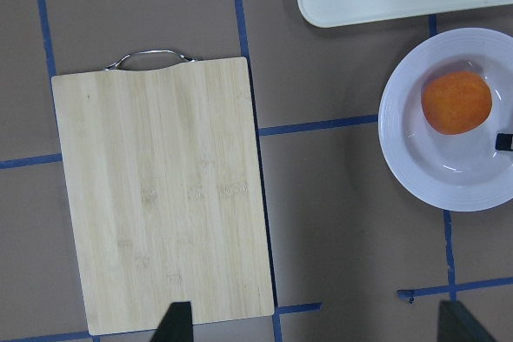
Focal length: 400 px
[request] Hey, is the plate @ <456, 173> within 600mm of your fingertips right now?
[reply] Yes.
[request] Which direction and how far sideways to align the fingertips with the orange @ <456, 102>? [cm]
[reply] My estimate is 18.5cm right.
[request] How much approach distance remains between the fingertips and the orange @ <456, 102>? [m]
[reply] Approximately 0.311m.
